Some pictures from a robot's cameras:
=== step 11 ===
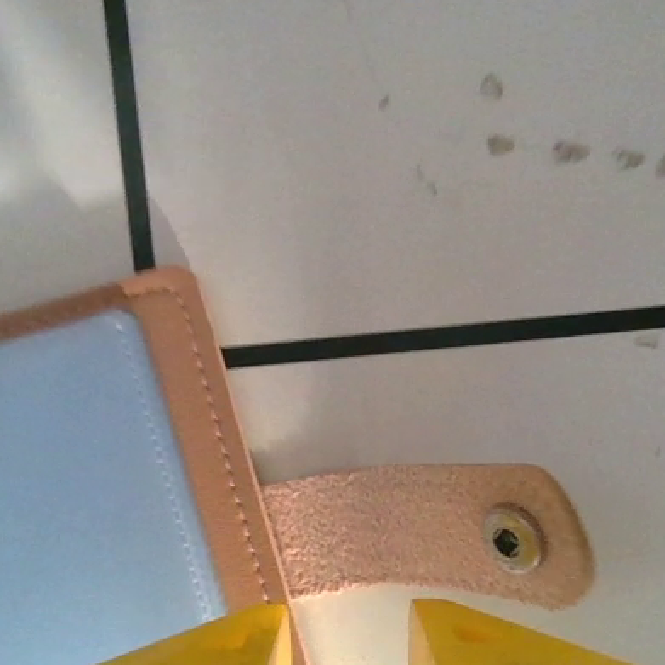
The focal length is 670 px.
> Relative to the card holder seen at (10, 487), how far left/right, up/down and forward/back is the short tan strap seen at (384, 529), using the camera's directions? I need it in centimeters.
Right: 6.7 cm, down: 0.7 cm and back: 0.1 cm
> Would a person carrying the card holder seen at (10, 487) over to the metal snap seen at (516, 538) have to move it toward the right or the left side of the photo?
Right
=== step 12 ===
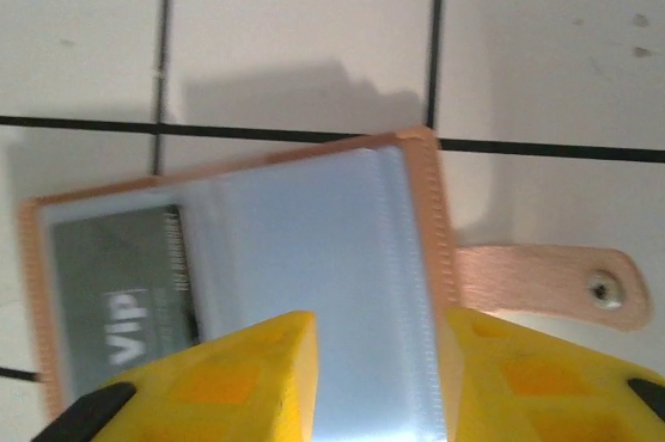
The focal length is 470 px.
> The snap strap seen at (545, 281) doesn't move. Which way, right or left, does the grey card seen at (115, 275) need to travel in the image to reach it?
Right
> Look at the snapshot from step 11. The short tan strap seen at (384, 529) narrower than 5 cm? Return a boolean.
True
